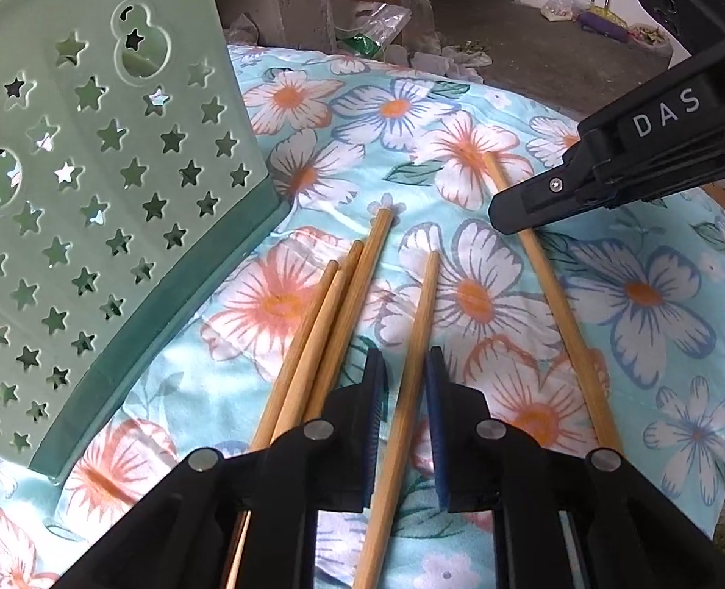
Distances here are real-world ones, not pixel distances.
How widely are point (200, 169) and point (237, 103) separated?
29 millimetres

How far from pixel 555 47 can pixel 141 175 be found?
197.0cm

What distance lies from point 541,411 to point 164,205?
15.3cm

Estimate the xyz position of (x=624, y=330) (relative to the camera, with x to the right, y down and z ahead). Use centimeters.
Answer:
(9.9, 1.6, 11.8)

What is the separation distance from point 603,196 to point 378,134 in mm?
130

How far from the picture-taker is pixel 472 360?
12.7 cm

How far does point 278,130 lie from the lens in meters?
0.206

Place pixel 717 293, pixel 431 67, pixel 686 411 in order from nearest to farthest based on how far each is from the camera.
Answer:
pixel 686 411
pixel 717 293
pixel 431 67

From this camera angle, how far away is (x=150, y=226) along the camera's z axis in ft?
0.400

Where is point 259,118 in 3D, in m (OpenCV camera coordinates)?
(-0.067, -0.108, 0.210)

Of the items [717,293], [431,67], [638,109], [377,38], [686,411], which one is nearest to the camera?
[638,109]

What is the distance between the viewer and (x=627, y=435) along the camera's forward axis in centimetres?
9.8

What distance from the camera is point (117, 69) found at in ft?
0.262

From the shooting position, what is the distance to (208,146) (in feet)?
0.416

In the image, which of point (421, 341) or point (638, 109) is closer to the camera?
point (638, 109)

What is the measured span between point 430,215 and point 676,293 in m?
0.119

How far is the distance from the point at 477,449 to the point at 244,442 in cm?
8.2

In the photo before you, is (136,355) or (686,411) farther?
(136,355)

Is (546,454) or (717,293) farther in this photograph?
(717,293)

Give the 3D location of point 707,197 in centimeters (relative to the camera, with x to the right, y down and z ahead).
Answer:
(20.8, -5.6, 14.9)

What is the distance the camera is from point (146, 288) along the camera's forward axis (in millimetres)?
131

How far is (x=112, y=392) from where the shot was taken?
0.126 meters

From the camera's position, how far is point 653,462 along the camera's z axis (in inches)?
3.53
